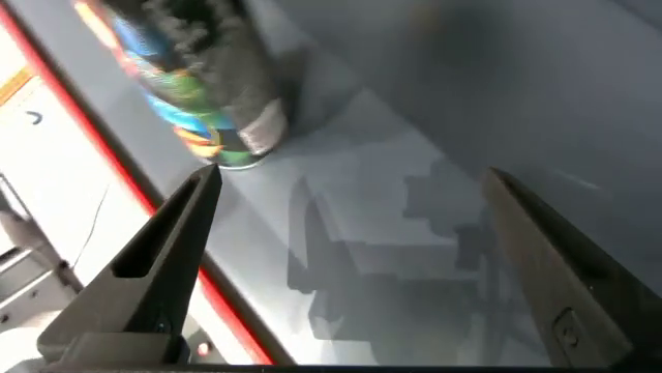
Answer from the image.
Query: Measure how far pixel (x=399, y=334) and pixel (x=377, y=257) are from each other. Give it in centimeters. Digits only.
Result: 4.3
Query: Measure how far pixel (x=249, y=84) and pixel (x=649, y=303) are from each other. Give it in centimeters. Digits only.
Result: 14.7
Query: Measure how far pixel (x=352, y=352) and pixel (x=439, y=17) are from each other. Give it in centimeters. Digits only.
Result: 23.4
